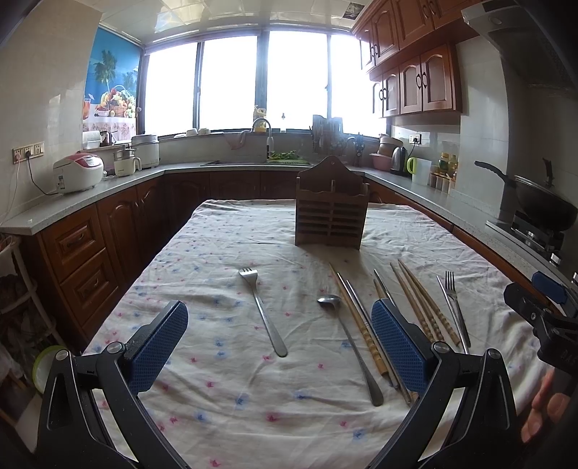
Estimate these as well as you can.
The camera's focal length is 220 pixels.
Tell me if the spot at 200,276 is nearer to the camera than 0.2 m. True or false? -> False
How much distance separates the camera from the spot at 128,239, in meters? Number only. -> 1.059
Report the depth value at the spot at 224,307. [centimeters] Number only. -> 28.2
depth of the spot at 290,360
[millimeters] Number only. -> 209
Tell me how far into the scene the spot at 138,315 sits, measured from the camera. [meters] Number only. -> 0.248
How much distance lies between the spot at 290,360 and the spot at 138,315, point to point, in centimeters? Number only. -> 20.9
